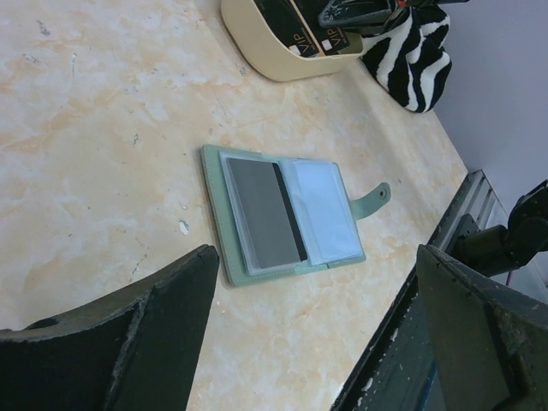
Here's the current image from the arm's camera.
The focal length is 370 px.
depth at point [294, 294] (centimetres): 28.3
depth at point [426, 151] (centimetres): 57.0
depth at point [423, 221] (centimetres): 47.3
depth at point [414, 38] (centimetres): 50.3
depth at point [68, 107] (centimetres): 22.8
depth at point [454, 378] (centimetres): 10.2
camera-to-point [90, 150] distance (centimetres): 22.7
point-to-point distance point [68, 107]–point [423, 221] (centimetres): 40.8
